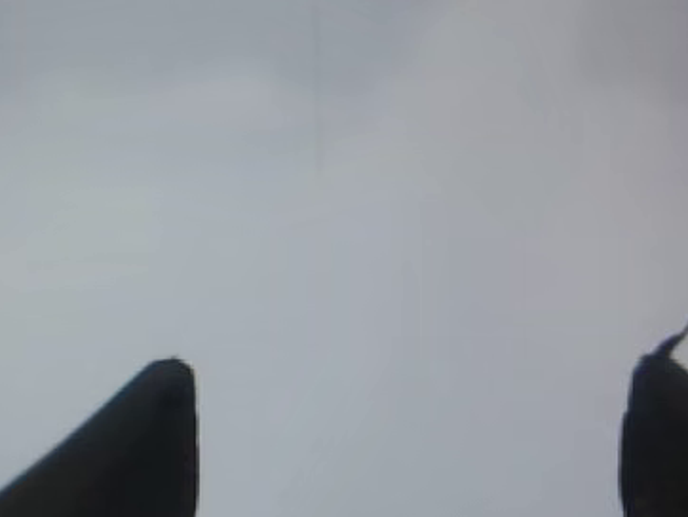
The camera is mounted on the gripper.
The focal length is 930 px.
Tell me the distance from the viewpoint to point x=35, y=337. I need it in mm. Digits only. 269
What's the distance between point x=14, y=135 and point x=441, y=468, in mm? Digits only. 149
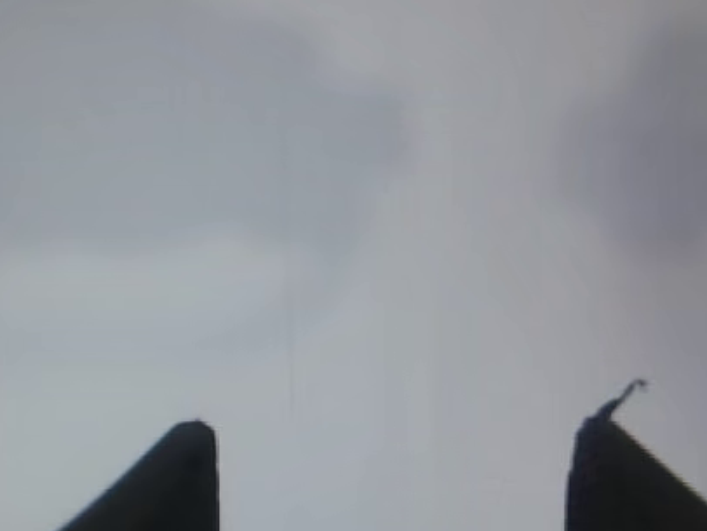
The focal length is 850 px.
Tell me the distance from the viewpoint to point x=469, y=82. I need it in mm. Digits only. 253
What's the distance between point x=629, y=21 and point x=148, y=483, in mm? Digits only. 208
